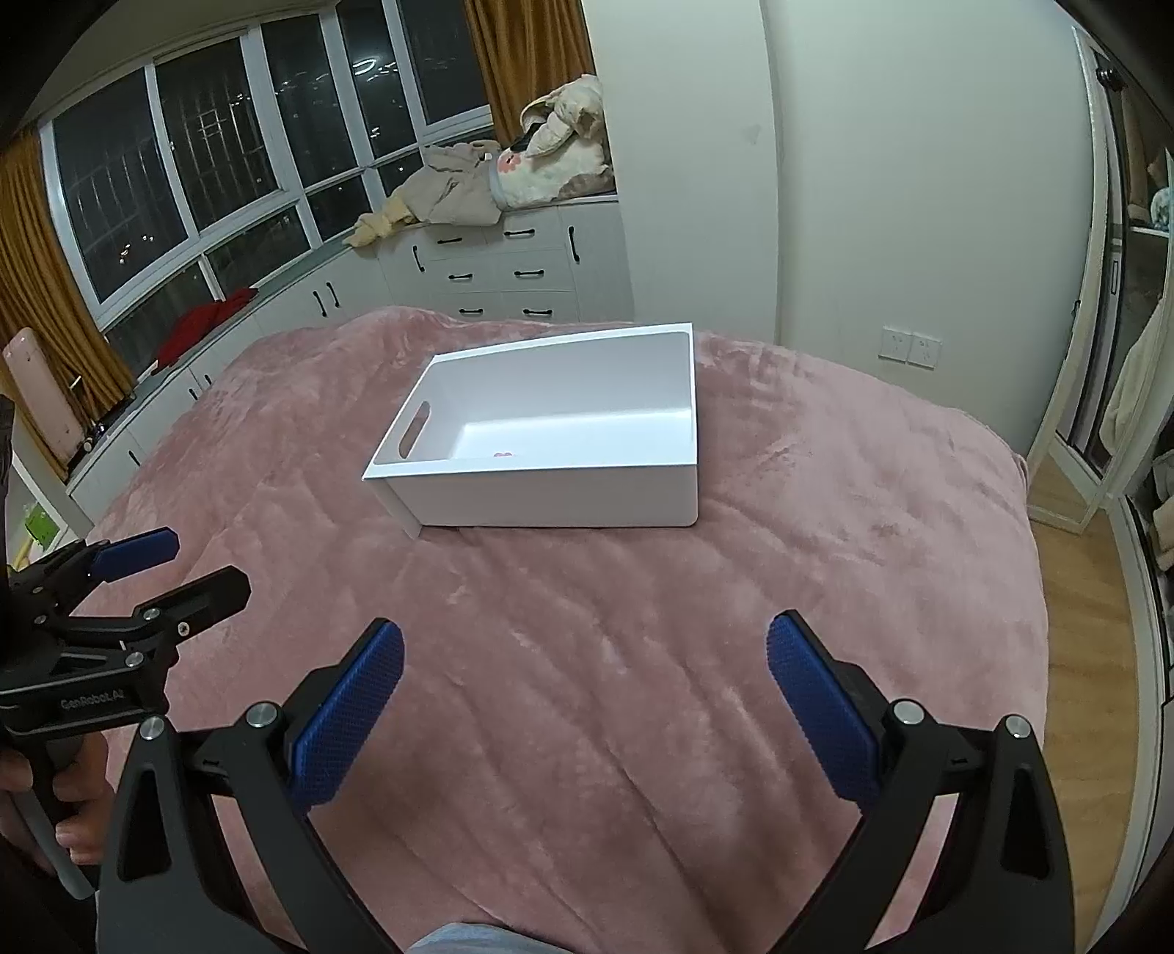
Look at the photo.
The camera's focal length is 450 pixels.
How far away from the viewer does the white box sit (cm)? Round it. 50 cm
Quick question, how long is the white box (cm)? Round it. 32 cm
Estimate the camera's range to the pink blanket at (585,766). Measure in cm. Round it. 27 cm
